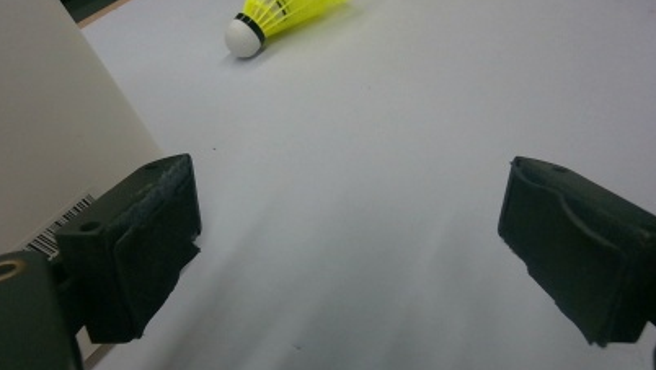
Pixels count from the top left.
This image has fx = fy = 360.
Tell me if the spot at pixel (426, 64) is nearer to the camera than 11 cm. (Y/N) N
Tell me if the spot at pixel (222, 206) is nearer to the camera than 9 cm. (Y/N) N
Tell me if the spot at pixel (59, 95) is nearer to the camera than 7.6 cm. (Y/N) N
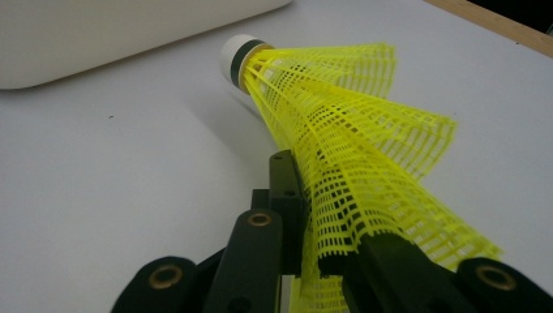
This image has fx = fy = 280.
Tell me if the spot at pixel (541, 230) is nearer to the camera than 9.5 cm. (Y/N) N
Tell me if the spot at pixel (440, 196) is nearer to the camera than 9.7 cm. (Y/N) N
Tell me if the spot at pixel (175, 241) is nearer to the camera than 5 cm. (Y/N) N
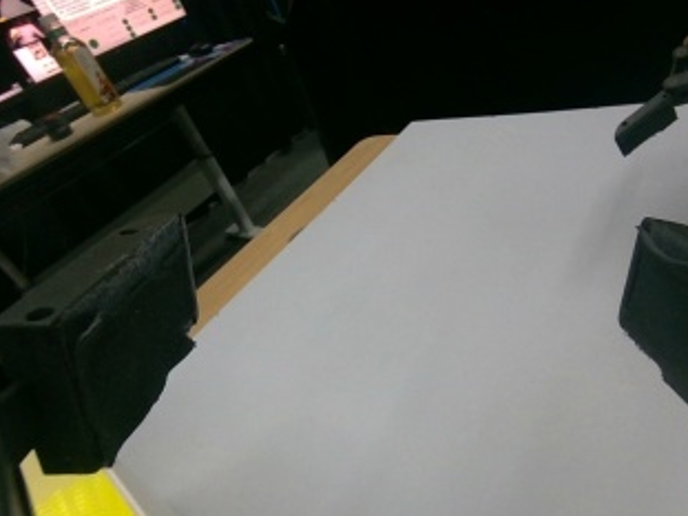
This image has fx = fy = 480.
Tell me if the spot at pixel (255, 116) is nearer to the camera than 610 cm. (Y/N) Y
Tell me if the spot at pixel (308, 441) is nearer to the camera than 20 cm. (Y/N) N
Tell me if the spot at pixel (286, 253) is nearer to the camera than 90 cm. (Y/N) Y
